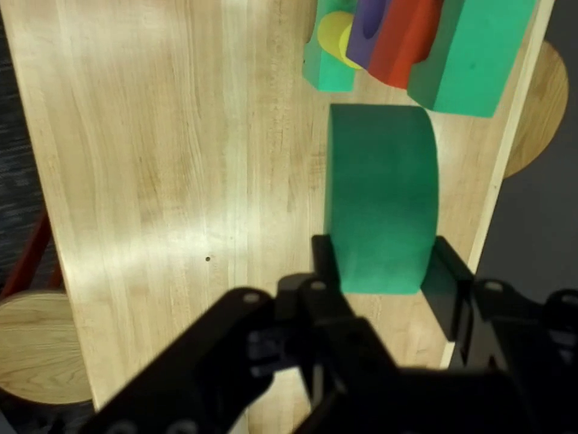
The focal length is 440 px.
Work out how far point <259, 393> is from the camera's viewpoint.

11.9 centimeters

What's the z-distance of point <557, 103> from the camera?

98.6 centimeters

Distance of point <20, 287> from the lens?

104.2 centimeters

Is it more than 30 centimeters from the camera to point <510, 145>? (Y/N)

Y

